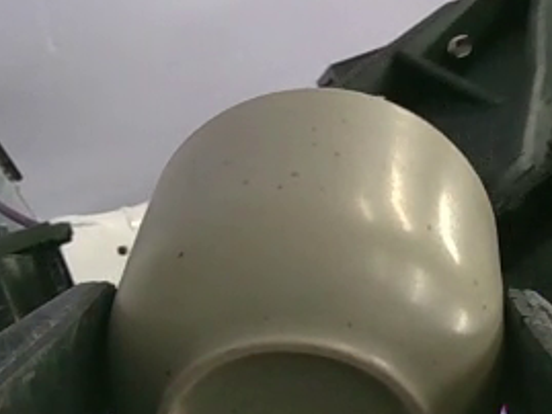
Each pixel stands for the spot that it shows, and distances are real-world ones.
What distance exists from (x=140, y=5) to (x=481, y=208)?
0.71 metres

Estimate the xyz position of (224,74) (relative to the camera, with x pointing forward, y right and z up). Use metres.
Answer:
(0.859, -0.047, 0.127)

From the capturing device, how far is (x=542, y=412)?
111 millimetres

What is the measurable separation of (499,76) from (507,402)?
0.362 ft

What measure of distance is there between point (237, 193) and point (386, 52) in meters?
0.14

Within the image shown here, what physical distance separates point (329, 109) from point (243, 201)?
2.6cm

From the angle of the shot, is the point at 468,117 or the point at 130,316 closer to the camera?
the point at 130,316

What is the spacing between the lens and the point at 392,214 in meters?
0.12

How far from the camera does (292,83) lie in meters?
0.87

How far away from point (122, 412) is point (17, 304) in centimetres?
43.3

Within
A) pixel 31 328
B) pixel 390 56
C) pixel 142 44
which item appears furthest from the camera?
pixel 142 44

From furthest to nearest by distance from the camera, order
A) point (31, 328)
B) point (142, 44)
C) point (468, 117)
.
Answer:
point (142, 44) → point (468, 117) → point (31, 328)

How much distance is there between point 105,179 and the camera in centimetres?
91.1

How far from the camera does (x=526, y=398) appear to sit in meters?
0.12

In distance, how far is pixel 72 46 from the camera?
2.719 ft

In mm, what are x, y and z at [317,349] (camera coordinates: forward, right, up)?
(115, 6, -18)

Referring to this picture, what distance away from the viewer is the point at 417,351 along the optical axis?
0.12 m

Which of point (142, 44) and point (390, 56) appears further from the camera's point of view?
point (142, 44)

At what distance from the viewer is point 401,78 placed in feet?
0.82

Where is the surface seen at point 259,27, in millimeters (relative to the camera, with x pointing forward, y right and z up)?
(835, -14, 168)

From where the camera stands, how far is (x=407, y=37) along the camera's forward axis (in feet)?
0.84

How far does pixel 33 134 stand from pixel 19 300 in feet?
1.20

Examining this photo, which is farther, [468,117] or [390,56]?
[390,56]
